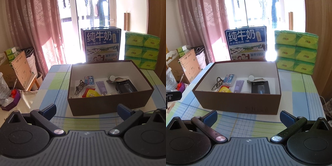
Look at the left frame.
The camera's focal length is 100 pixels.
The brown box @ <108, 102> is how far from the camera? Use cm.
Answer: Close to 33.1 cm.
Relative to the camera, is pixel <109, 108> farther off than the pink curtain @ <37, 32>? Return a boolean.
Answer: false
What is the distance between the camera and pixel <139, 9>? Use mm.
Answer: It's 501 mm away.
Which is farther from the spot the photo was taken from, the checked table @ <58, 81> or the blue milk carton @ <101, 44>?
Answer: The checked table is deeper.
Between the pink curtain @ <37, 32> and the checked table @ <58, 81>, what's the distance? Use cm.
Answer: Around 118.6 cm.
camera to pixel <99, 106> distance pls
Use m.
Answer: The depth is 0.346 m.
